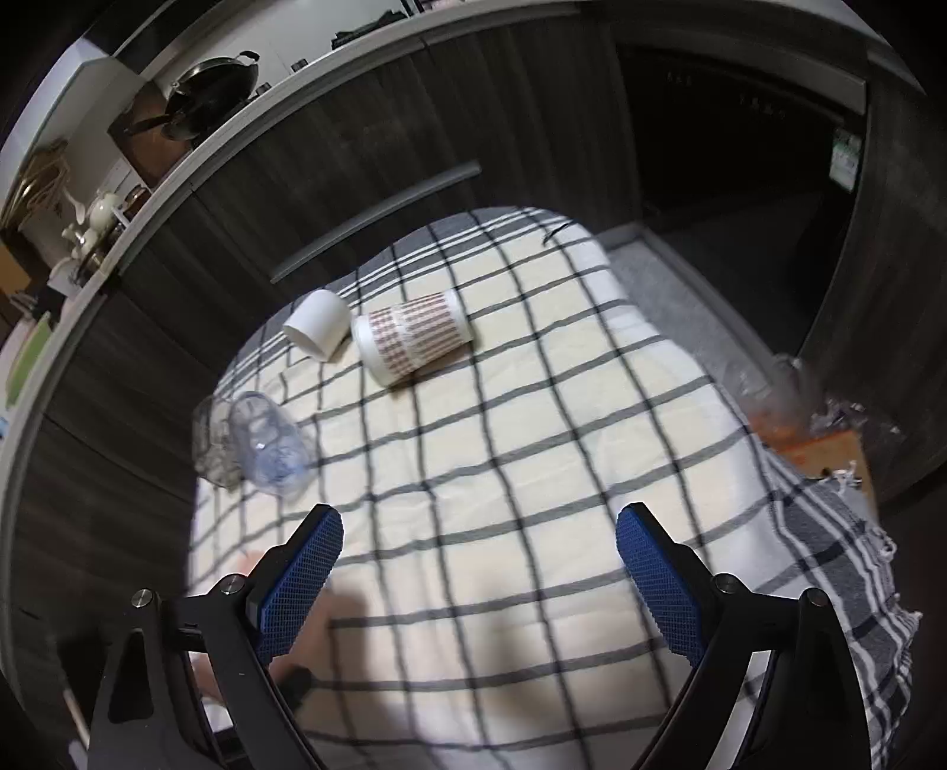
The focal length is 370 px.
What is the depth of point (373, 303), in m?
0.429
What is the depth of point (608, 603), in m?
0.191
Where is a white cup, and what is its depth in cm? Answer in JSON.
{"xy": [320, 321], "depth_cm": 36.2}
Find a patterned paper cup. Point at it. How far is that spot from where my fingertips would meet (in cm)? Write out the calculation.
Where the fingertips would meet: pixel (482, 507), depth ~ 12.9 cm
Patterned paper cup: pixel (399, 338), depth ~ 29.7 cm
Ahead = object depth - fingertip depth = 29.7 - 12.9 = 16.8 cm
Right of the fingertips ~ -6.7 cm
Down from the fingertips ~ -9.3 cm
Distance = sqrt(ahead**2 + right**2 + down**2) = sqrt(16.8**2 + (-6.7)**2 + (-9.3)**2) = 20.3 cm
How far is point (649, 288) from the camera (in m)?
0.895
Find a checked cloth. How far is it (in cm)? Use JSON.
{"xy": [498, 637], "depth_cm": 20.1}
